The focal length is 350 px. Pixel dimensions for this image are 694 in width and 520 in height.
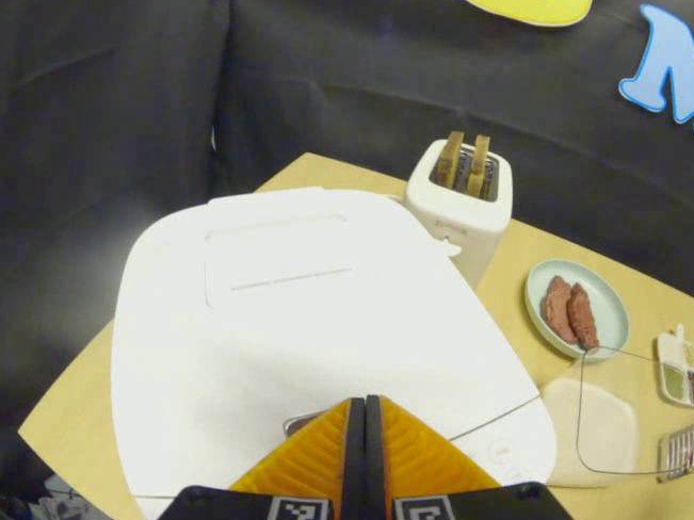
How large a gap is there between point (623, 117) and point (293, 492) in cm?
98.4

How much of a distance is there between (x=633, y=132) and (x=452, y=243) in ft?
2.147

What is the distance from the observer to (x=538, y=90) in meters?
0.637

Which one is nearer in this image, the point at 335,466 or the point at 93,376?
the point at 335,466

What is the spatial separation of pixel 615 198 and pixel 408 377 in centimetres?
92.7

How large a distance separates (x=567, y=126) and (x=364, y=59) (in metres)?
0.564

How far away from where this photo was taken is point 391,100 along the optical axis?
0.817 m

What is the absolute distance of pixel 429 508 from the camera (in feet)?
0.204

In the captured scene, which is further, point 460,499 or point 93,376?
point 93,376

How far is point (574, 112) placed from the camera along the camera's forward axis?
63.2 cm

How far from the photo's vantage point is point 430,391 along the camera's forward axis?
0.179 metres

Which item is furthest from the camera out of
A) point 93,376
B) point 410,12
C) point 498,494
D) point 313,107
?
point 313,107

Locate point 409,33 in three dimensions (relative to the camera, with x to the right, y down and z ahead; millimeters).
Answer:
(151, -640, 662)

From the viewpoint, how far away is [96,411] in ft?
1.317

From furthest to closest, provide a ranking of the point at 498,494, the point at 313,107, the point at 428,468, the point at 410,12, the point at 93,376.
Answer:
the point at 313,107 → the point at 410,12 → the point at 93,376 → the point at 428,468 → the point at 498,494

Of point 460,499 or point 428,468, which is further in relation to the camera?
point 428,468

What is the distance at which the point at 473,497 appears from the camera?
0.064 metres

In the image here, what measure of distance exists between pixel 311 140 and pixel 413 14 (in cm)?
53.3

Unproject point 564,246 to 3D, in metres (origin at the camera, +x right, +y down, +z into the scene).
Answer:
(0.567, -0.039, 0.761)

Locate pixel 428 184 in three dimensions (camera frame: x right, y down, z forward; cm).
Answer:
(13.3, -14.1, 53.8)

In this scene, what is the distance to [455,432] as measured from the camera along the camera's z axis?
0.155 m

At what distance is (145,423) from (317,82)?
98.0 centimetres

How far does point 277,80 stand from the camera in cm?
88.4
